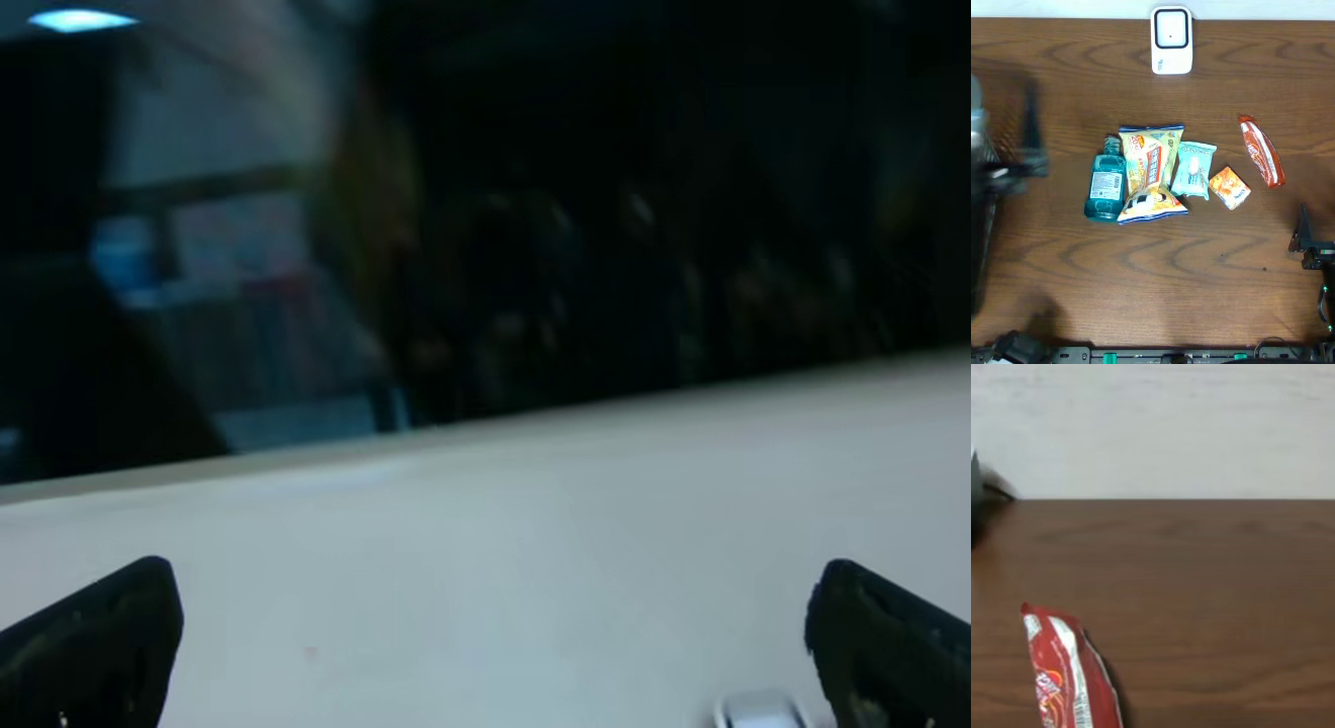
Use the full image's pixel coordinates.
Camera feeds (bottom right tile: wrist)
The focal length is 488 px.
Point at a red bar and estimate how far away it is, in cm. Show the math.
Pixel: (1076, 701)
Endpoints: (1038, 704), (1116, 691)
Apparent size = √((1116 − 1038)² + (704 − 691)²) = 79 px
True size ≈ 4.7 cm
Depth = focal length × true size / apparent size = 488 × 4.7 / 79 = 29.0 cm
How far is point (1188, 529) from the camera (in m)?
0.52
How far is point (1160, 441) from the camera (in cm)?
55.8
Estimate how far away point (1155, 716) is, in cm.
30.2
